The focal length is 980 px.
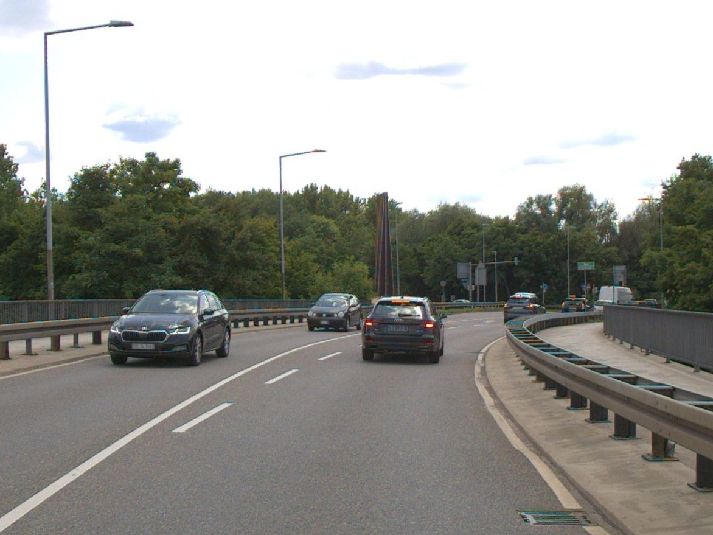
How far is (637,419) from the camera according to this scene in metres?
8.28

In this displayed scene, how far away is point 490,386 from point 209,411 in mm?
5963

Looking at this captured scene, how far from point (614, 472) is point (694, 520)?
6.02 feet

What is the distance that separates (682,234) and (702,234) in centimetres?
160

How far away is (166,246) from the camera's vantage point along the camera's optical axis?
166ft

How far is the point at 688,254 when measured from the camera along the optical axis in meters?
65.1

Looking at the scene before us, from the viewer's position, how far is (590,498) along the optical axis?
25.1ft

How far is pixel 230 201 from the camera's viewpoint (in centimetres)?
5651

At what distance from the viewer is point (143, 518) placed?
21.6ft

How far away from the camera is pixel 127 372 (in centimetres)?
1796

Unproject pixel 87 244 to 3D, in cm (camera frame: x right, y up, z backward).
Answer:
(-1350, 108, -4916)

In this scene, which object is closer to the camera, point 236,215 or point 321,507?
point 321,507

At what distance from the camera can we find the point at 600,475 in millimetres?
8178

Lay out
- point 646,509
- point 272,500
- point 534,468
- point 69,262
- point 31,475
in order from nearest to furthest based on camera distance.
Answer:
1. point 646,509
2. point 272,500
3. point 31,475
4. point 534,468
5. point 69,262

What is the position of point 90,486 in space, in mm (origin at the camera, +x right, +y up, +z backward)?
(-2075, -1626, -7594)

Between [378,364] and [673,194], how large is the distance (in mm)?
59574

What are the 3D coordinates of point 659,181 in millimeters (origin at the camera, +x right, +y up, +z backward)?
(23869, 6467, -78117)

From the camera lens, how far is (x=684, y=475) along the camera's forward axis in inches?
311

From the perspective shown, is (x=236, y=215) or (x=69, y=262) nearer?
(x=69, y=262)

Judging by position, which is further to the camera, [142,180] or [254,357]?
[142,180]

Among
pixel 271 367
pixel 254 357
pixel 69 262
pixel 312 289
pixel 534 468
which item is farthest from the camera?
pixel 312 289

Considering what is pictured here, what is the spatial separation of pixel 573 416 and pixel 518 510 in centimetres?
493

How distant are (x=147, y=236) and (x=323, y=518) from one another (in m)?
44.0
